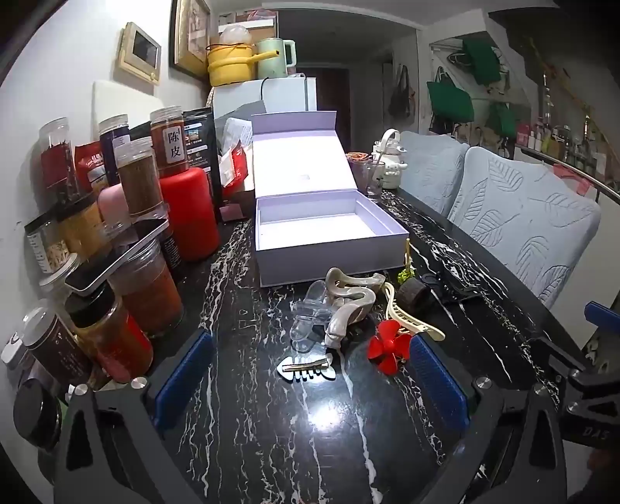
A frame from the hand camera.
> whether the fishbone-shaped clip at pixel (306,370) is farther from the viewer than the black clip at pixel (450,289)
No
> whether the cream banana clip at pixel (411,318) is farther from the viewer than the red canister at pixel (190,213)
No
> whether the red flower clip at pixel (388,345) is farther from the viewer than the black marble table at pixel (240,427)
Yes
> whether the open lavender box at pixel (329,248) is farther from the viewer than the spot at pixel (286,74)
No
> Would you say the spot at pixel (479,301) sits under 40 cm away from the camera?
Yes
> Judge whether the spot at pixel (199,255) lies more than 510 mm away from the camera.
No
